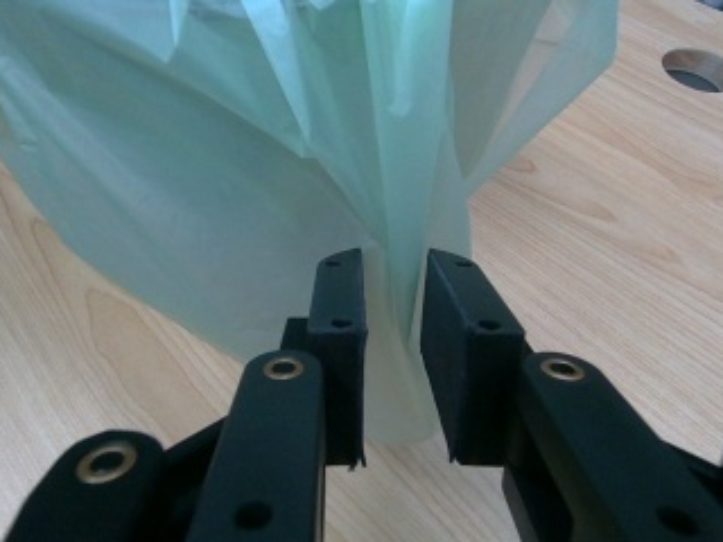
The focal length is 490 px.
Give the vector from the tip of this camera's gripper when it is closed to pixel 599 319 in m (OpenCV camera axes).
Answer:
(0.105, 0.016, 0.117)

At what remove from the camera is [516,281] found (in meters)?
0.240

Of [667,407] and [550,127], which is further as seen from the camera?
[550,127]

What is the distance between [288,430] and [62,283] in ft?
0.711

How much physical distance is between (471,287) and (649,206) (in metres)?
0.230

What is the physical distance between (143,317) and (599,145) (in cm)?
27.0

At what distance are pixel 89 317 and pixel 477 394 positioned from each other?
0.202 m

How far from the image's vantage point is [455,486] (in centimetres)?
18.8

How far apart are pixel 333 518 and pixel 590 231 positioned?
0.188 m

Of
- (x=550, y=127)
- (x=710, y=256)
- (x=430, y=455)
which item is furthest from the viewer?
(x=550, y=127)

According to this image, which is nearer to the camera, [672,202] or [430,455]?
[430,455]

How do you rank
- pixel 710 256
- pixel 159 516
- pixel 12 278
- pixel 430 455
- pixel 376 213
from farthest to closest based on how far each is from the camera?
1. pixel 710 256
2. pixel 12 278
3. pixel 430 455
4. pixel 376 213
5. pixel 159 516

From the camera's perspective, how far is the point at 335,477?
187 millimetres

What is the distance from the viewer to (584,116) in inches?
12.16

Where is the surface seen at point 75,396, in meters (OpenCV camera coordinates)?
(-0.119, 0.052, 0.199)

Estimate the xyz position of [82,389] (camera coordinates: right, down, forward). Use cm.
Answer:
(-11.7, 5.0, 20.1)

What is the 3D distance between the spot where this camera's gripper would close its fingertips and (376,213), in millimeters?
23

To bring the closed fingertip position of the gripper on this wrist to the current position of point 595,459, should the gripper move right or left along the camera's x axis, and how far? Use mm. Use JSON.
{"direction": "right", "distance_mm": 21}

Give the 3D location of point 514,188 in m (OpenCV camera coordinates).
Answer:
(0.084, -0.046, 0.274)

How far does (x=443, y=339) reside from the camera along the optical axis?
0.088 m

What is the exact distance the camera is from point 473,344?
0.075 metres

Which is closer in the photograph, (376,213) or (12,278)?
(376,213)

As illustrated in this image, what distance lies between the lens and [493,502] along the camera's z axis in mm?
185

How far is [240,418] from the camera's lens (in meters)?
0.061

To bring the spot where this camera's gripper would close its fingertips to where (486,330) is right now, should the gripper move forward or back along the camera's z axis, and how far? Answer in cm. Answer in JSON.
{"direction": "back", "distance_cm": 3.8}

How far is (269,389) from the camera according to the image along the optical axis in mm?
67

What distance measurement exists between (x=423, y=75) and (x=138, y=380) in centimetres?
17.3
